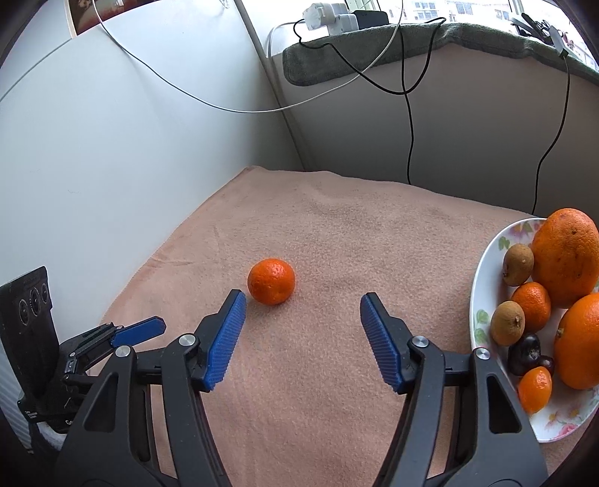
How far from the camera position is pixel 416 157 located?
1.102 feet

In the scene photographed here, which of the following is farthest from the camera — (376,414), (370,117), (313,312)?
(370,117)

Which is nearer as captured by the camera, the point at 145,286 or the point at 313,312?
the point at 313,312

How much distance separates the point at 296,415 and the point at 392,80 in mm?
408

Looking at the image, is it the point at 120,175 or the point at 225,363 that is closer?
the point at 225,363

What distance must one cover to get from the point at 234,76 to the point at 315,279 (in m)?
0.379

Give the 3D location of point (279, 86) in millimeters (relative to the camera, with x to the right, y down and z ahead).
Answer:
(-44, -305, 396)

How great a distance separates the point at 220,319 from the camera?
0.291 ft

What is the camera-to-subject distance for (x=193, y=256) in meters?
0.283

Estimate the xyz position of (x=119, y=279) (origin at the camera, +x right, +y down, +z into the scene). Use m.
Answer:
(-0.274, 0.065, 0.265)

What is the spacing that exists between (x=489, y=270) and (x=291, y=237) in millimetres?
193

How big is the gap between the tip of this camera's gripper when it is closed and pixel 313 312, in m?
0.057

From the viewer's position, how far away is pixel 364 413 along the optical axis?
11.2 cm

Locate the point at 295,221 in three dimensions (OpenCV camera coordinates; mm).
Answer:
(-7, -16, 262)

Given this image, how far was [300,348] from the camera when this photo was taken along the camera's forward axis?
16.1 cm

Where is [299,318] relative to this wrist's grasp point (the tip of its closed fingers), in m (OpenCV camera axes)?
(-0.003, 0.031, 0.051)

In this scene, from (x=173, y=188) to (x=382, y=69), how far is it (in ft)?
1.208

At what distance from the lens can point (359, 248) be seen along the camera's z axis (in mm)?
206

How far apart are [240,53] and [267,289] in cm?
42.1

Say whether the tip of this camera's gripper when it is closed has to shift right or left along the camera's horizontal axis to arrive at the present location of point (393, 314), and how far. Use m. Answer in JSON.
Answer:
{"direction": "right", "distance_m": 0.067}

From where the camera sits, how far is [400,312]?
15.3 centimetres

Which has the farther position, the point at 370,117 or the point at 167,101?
the point at 370,117

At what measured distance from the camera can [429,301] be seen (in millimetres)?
149

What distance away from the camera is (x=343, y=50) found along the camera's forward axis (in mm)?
270

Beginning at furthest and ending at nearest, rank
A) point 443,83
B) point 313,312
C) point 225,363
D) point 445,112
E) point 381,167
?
point 381,167
point 445,112
point 443,83
point 313,312
point 225,363

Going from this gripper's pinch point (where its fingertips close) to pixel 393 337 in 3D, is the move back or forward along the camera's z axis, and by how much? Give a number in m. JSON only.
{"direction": "back", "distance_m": 0.052}

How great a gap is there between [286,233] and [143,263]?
237 mm
